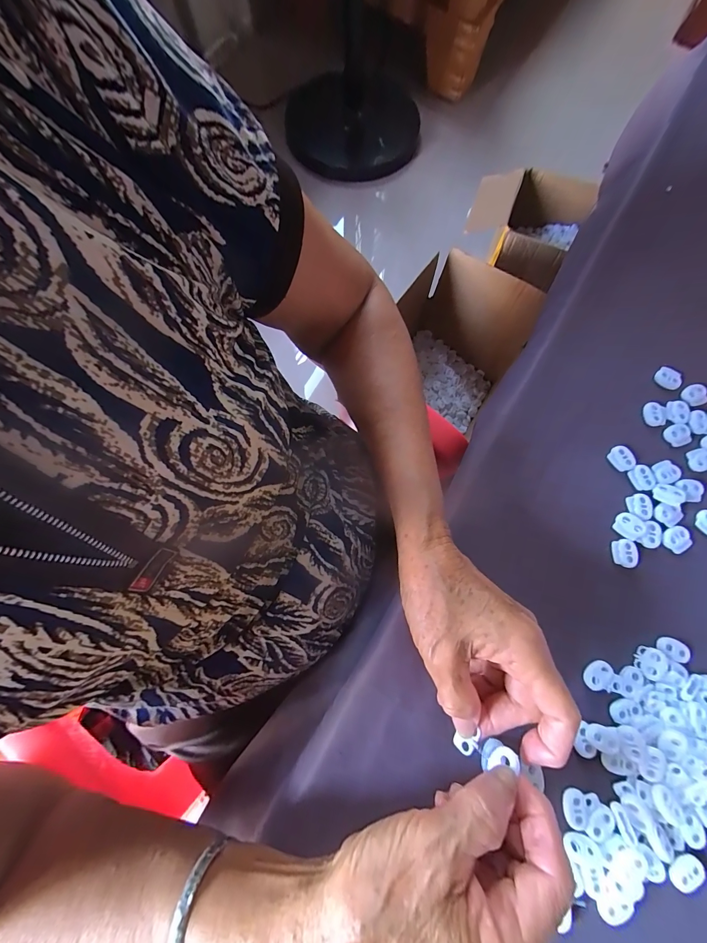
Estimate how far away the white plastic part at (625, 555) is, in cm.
28.4
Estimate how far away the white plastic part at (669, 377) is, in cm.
32.7
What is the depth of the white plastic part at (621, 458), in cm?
30.5
